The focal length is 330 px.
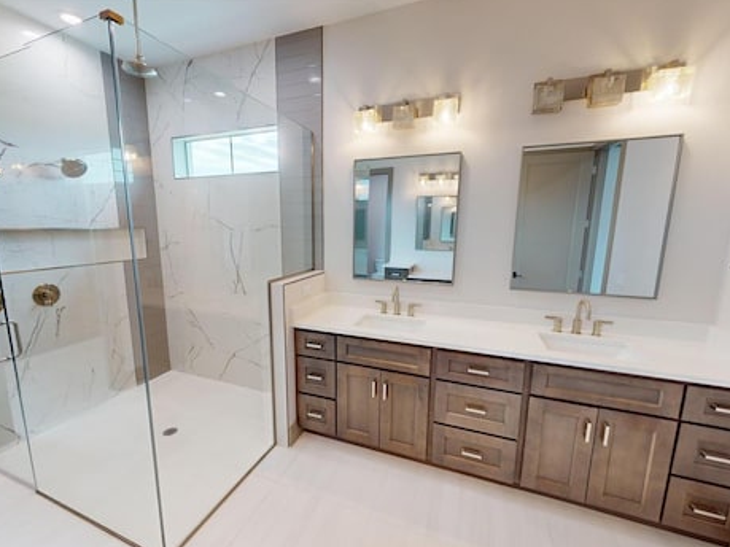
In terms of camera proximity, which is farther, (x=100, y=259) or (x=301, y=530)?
(x=100, y=259)

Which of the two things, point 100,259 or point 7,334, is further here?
point 100,259

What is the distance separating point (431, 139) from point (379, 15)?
88cm

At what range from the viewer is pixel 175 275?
2650 millimetres

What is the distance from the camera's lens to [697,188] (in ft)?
6.23

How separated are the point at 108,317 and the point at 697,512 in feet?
12.1

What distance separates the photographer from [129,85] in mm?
2548

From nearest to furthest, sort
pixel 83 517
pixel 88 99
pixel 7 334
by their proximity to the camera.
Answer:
pixel 83 517 → pixel 7 334 → pixel 88 99

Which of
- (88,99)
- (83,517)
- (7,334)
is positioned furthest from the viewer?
(88,99)

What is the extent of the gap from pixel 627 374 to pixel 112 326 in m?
3.33

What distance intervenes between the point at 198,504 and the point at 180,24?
2.99 metres

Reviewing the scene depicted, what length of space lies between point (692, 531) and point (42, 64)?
14.9 ft

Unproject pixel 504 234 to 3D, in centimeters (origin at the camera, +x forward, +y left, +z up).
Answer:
(220, -87, 25)

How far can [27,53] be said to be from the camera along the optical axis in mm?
1984

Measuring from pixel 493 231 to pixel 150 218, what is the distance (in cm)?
251

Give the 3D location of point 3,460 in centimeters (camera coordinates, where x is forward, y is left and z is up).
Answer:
(188, 228, -118)

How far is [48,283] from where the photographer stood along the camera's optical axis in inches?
84.0

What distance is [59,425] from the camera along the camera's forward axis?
217 cm

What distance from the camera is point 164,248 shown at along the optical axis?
258 cm

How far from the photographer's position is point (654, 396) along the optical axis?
1.62 metres

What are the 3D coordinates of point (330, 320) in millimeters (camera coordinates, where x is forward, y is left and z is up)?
(2225, 254, -318)

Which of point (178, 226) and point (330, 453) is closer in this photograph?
point (330, 453)

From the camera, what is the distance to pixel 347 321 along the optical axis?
2.22 meters
